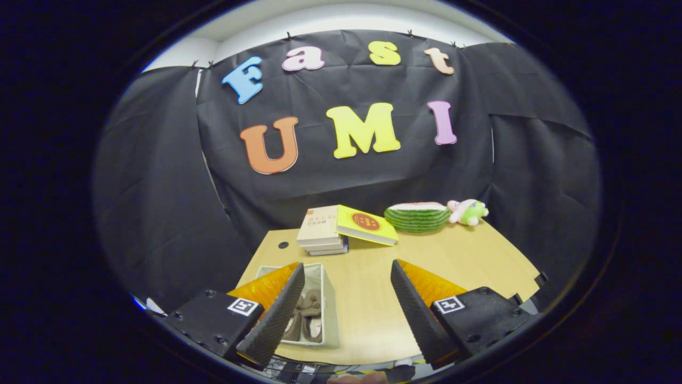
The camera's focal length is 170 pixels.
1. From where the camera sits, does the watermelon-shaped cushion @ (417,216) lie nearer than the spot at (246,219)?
Yes.
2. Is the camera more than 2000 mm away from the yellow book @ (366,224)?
No.
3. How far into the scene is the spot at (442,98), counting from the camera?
It's about 694 mm away.
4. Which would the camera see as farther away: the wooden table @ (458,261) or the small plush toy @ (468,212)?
That would be the small plush toy.
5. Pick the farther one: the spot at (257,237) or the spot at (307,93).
The spot at (257,237), I'd say.
